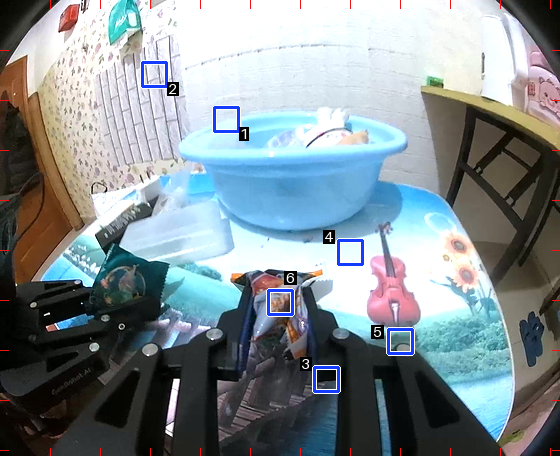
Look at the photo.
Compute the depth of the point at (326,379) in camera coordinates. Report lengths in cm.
6.5
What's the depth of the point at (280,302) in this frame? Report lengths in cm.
10.1
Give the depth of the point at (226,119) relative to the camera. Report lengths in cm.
71.9
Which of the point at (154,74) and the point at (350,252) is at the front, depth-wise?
point at (350,252)
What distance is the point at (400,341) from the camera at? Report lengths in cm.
11.5
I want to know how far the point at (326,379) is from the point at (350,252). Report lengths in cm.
13.7
